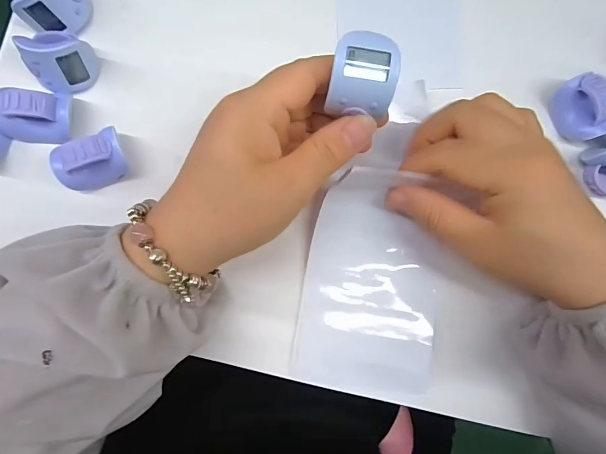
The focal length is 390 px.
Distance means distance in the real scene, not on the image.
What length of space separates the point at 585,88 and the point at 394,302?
183mm

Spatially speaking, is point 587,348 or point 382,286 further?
point 382,286

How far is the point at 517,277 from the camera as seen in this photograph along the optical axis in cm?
20.3

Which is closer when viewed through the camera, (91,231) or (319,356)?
(91,231)

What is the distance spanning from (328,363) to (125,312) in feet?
0.444

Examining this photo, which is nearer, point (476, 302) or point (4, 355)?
point (4, 355)

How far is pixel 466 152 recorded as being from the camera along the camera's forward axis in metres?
0.201

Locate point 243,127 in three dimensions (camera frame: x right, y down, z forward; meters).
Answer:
(-0.026, -0.043, 0.170)

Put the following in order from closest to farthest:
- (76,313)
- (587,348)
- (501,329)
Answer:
(76,313) < (587,348) < (501,329)

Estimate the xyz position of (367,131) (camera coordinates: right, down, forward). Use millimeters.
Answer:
(31, -46, 189)

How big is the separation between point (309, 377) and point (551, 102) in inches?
9.69

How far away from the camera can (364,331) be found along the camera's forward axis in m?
0.259

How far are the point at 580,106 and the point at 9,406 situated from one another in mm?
359

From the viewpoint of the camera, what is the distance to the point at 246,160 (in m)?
0.171

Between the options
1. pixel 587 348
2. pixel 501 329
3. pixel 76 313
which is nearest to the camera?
pixel 76 313

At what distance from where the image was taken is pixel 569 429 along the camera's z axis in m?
0.224

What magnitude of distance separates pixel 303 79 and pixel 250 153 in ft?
0.143

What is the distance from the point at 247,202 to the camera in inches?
6.81

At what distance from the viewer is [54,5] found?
229 millimetres

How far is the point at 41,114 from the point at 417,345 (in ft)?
0.863

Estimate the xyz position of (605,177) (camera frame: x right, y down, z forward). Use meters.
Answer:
(0.212, -0.035, 0.274)

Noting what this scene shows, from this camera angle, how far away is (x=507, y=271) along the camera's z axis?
8.07 inches

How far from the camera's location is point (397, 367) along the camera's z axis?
251mm
